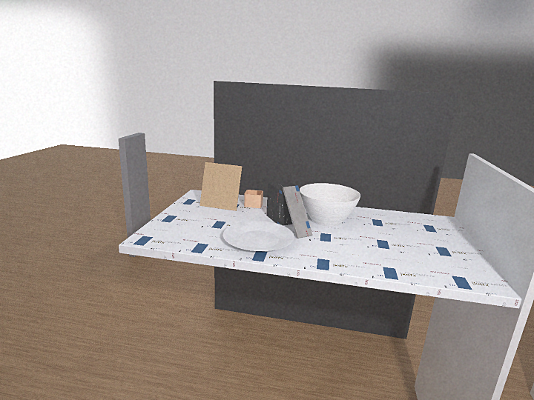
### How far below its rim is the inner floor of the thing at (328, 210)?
about 10.9 centimeters

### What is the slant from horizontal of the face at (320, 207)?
about 70°

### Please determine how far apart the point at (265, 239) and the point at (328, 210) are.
about 24.8 centimeters

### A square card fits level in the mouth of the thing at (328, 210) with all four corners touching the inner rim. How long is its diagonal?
about 21.9 centimeters

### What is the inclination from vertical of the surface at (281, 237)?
about 73°

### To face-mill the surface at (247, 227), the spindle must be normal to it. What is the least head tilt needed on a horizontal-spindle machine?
about 72°

